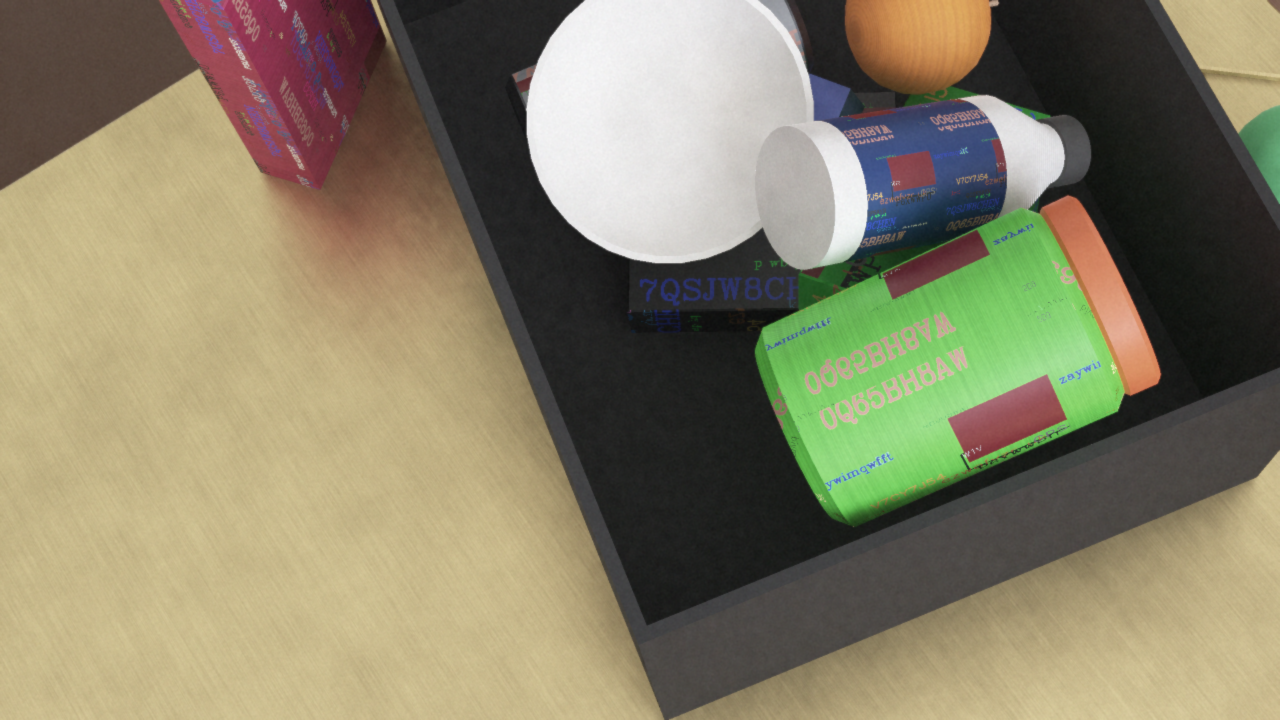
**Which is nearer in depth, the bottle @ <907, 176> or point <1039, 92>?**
the bottle @ <907, 176>

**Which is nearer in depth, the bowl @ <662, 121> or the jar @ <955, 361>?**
the jar

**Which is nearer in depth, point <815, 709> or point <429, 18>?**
point <815, 709>

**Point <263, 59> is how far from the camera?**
33.0 in

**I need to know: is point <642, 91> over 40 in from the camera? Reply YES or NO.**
NO

